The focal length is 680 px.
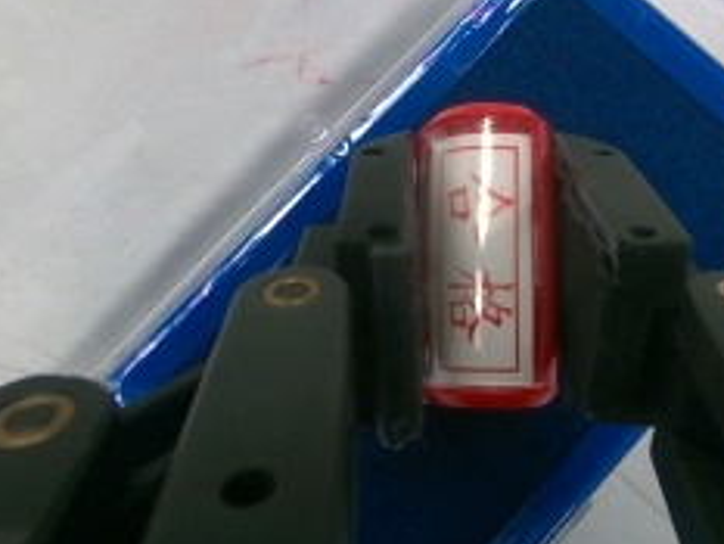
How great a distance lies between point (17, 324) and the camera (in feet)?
0.51

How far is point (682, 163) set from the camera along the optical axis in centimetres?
13.1

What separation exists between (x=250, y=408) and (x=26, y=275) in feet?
0.37

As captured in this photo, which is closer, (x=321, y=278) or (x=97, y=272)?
(x=321, y=278)

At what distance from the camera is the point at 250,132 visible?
15.6cm

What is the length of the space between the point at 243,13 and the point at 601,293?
11.5 cm

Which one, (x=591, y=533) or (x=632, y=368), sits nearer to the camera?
(x=632, y=368)

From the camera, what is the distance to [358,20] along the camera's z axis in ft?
0.51

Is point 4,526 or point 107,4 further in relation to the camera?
point 107,4

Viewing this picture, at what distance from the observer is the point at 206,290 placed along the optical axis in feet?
0.44

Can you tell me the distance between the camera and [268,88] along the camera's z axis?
15.6 cm

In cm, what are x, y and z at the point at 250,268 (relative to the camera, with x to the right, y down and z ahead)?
(-2.1, -0.1, 13.5)

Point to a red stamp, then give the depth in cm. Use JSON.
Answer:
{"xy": [486, 259], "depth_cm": 10.2}

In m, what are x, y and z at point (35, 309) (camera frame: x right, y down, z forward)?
(-0.071, 0.008, 0.156)

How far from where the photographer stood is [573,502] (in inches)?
4.91

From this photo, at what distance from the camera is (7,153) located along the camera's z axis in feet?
0.53

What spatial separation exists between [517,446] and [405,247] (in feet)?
0.20
